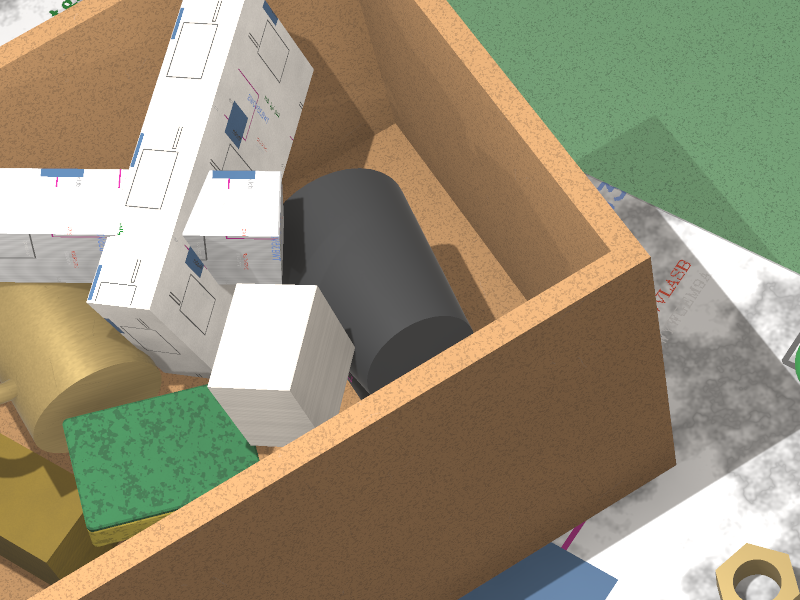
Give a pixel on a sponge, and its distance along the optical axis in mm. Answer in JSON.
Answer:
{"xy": [151, 459], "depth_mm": 1020}

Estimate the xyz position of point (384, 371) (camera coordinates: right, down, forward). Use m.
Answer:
(-0.008, 0.035, 1.023)

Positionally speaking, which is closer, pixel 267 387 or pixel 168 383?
pixel 267 387

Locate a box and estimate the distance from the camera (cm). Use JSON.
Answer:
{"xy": [188, 134], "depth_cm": 101.4}

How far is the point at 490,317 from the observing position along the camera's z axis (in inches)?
46.55

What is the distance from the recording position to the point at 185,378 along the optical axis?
1196 mm

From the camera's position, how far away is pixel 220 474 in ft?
3.35

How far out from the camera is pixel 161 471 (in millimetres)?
1018

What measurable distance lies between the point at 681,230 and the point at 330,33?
232mm

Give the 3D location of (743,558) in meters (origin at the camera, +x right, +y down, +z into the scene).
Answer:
(0.177, 0.134, 1.065)

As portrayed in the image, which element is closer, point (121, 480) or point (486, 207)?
point (121, 480)

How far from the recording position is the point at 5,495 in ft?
3.66

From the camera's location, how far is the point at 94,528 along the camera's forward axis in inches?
39.66

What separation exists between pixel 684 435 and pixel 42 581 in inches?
14.34

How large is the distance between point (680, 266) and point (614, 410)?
0.579 ft

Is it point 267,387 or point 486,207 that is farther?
point 486,207

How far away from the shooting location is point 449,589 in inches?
42.82

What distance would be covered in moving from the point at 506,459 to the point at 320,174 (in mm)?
305

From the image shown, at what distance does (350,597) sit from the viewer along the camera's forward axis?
103.3 centimetres
